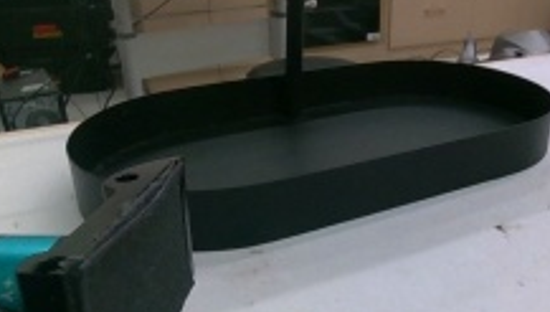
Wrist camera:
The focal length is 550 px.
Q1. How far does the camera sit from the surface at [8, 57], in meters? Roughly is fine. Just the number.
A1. 2.63

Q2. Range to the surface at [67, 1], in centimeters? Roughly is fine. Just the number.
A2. 258

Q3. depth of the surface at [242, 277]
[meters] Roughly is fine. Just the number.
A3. 0.23

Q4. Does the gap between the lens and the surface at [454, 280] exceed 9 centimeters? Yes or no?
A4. Yes.

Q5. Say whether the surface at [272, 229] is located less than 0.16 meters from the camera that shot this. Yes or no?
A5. No.

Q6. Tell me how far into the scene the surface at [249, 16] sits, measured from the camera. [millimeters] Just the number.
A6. 2513

